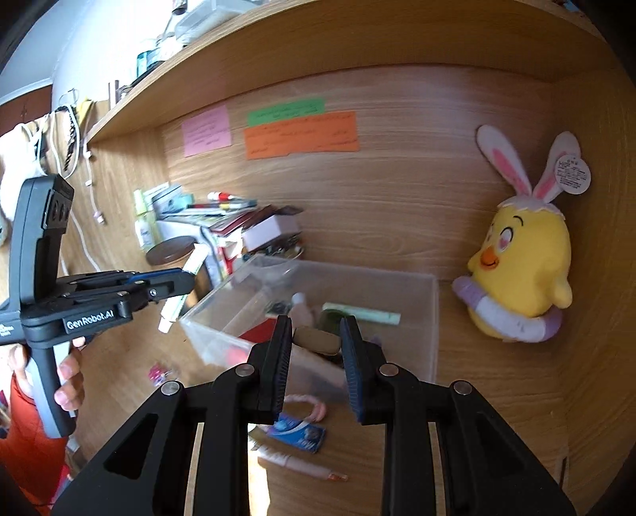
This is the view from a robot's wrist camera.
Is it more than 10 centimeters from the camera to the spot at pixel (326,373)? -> yes
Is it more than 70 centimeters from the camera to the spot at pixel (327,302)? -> no
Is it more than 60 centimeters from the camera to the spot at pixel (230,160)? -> no
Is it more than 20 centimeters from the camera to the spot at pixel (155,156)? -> yes
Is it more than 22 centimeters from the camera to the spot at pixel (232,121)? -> yes
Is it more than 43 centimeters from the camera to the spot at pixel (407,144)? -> no
